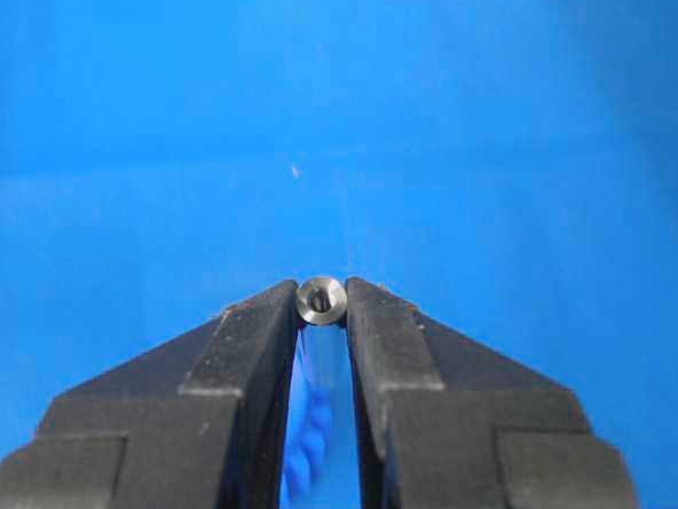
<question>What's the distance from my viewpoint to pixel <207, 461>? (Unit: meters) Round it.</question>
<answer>Roughly 0.07 meters.</answer>
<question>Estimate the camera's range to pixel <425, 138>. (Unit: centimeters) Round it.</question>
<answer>36 centimeters from the camera.</answer>
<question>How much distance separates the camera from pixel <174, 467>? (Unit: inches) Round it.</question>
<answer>Around 3 inches.</answer>
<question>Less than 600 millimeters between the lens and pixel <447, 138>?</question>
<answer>yep</answer>
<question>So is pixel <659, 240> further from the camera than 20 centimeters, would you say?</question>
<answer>yep</answer>
